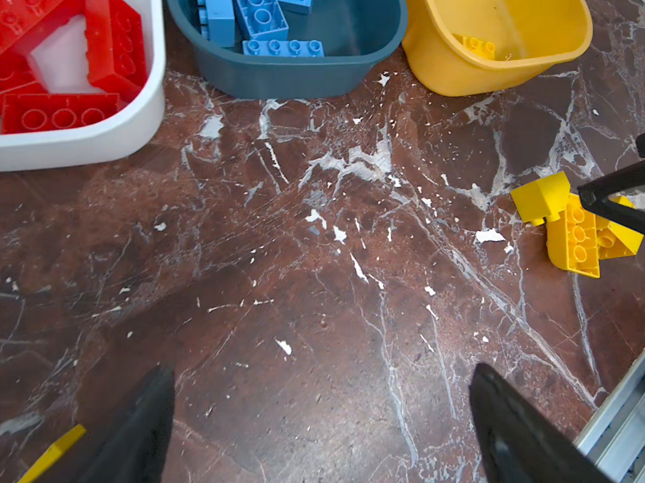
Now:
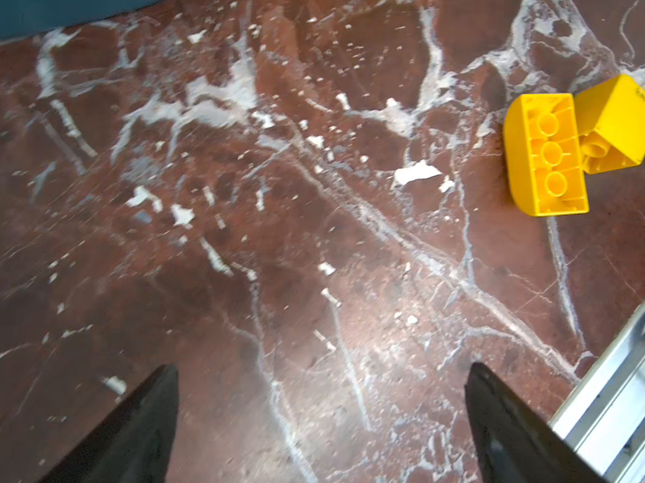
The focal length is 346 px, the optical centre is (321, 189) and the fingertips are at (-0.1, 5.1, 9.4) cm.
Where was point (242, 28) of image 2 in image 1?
[385, 121]
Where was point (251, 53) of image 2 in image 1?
[389, 137]
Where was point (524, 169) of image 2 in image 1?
[561, 239]
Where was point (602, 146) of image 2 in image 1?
[610, 239]
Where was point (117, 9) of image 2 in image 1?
[314, 96]
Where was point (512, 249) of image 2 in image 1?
[551, 302]
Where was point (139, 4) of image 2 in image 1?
[328, 95]
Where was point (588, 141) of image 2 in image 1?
[601, 235]
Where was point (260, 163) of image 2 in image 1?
[391, 209]
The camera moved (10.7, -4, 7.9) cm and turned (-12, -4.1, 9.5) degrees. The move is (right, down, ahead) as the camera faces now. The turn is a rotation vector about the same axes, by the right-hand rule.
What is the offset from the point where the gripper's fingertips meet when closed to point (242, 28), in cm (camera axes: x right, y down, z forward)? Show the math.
Match in image 1: (385, 121)
Lens distortion: small
With the camera's turn undone = (385, 121) rotated by (12, 4.1, -9.5) degrees = (397, 27)
Shift in x = 397 - 242 = 155 px
Pixels from centre = 397 - 321 = 76 px
Depth = (focal length * move right - pixels from centre * move ahead) / shift = (346 * 10.7 - 76 * 7.9) / 155 = (3702.2 - 600.4) / 155 = 3101.8 / 155 = 20.0 cm
Right of the camera ~ -4.6 cm
Down from the camera ~ -8.7 cm
From the fingertips = (right, down, depth) - fingertips = (-4.6, -8.7, 20.0) - (-0.1, 5.1, 9.4) = (-4.5, -13.8, 10.6) cm
Between the fingers? no
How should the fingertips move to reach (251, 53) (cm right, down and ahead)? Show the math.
Match in image 1: (389, 137)
Lens distortion: small
With the camera's turn undone = (389, 137) rotated by (12, 4.1, -9.5) degrees = (403, 44)
Shift in x = 403 - 251 = 152 px
Pixels from centre = 403 - 321 = 82 px
Depth = (focal length * move right - pixels from centre * move ahead) / shift = (346 * 10.7 - 82 * 7.9) / 152 = (3702.2 - 647.8) / 152 = 3054.4 / 152 = 20.1 cm
Right of the camera ~ -4.1 cm
Down from the camera ~ -7.4 cm
From the fingertips = (right, down, depth) - fingertips = (-4.1, -7.4, 20.1) - (-0.1, 5.1, 9.4) = (-4.0, -12.5, 10.7) cm
Between the fingers? no
